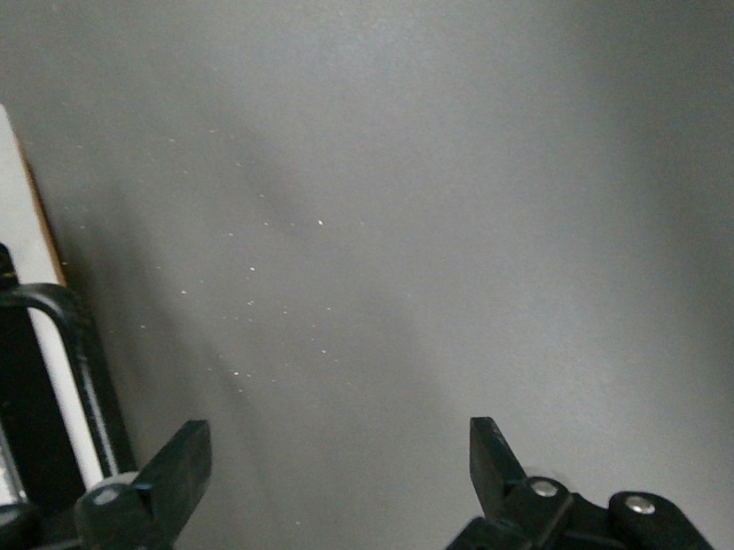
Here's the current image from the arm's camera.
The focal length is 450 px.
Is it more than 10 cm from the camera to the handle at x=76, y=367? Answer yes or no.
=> yes
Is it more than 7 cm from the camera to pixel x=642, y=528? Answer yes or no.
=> yes
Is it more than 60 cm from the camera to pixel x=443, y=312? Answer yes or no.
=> no
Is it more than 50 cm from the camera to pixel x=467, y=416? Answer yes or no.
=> no
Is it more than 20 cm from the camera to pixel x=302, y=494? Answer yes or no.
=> yes
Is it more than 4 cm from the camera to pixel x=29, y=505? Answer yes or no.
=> yes
